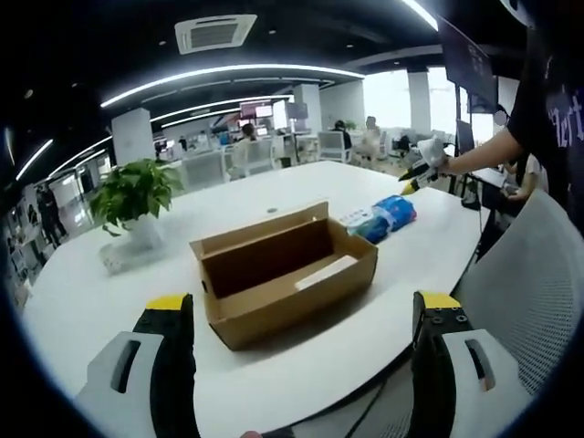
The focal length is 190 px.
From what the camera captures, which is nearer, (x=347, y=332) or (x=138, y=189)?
(x=347, y=332)

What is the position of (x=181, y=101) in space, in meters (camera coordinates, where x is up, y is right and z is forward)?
(3.711, -4.018, 4.844)

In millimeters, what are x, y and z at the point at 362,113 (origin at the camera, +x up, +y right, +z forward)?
(3177, 2043, 5478)

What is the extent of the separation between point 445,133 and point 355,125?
2.833m

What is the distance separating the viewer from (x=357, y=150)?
3.710 m

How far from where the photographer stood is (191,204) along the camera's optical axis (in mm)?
867

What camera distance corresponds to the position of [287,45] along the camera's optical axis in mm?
3170

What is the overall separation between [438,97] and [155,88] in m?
7.253

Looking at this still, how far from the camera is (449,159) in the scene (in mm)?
392

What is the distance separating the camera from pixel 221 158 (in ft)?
6.013

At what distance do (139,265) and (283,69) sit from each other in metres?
5.972

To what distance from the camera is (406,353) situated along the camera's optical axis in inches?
8.14

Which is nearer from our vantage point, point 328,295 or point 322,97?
point 328,295

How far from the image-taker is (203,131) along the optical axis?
5.806m

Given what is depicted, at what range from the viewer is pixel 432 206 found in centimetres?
60.5

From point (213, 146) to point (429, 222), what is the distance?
5990 mm

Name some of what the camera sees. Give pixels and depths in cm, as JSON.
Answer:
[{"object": "shoe box", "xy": [283, 273], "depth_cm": 40.6}]

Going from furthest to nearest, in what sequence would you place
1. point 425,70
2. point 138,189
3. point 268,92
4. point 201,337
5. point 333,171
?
point 268,92, point 425,70, point 333,171, point 138,189, point 201,337
